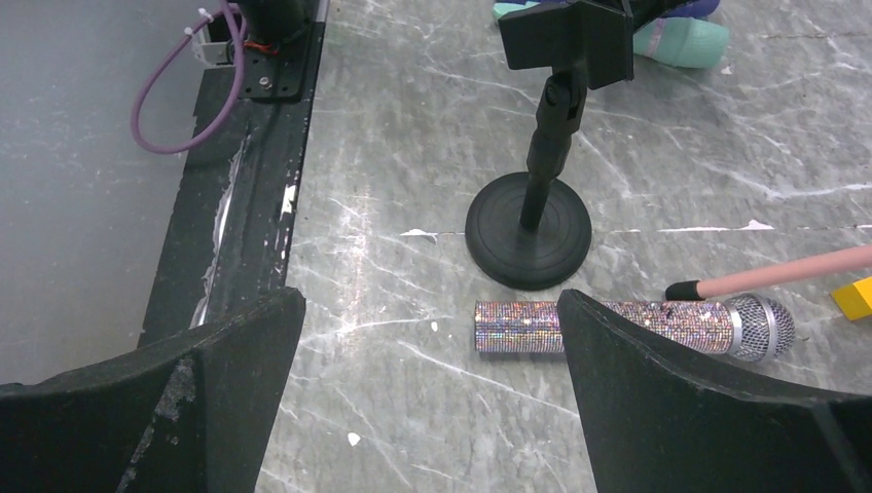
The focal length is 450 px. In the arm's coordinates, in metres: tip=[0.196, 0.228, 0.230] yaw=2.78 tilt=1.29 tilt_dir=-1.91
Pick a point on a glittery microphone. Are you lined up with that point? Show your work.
Glittery microphone: at (739, 328)
Where the gripper would land if it went straight down: (453, 382)
Error right in the picture ~ 0.207 m
Error up in the picture ~ 0.032 m
Picture right, in the arm's axes = (cos(yaw), sin(yaw)) = (cos(2.78), sin(2.78)) = (-0.935, 0.354)
Picture up, in the arm's axes = (-sin(yaw), cos(yaw)) = (-0.354, -0.935)
Move = error right * picture right + error up * picture up = 0.207 * (-0.935, 0.354) + 0.032 * (-0.354, -0.935) = (-0.205, 0.043) m
Target = tip + move = (0.196, 0.228) + (-0.205, 0.043) = (-0.009, 0.271) m
Length of the move = sqrt((-0.205)**2 + 0.043**2) = 0.209 m
Lined up (within 0.02 m)? 0.209 >= 0.02, so no
